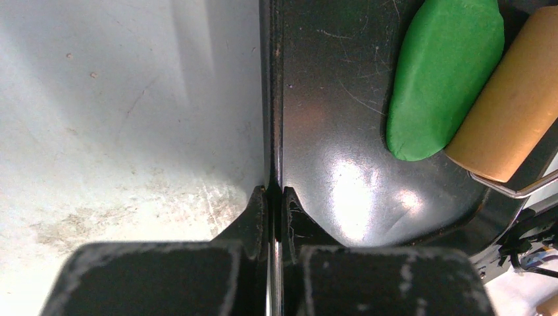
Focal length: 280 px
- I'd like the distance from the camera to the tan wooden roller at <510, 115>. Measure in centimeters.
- 16.0 cm
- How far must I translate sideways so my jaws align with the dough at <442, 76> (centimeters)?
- 9.2 cm to the right
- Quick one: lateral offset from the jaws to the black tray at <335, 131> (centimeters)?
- 3.2 cm to the right
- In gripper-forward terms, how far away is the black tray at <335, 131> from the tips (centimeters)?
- 2.5 cm
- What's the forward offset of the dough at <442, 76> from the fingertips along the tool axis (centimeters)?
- 5.2 cm
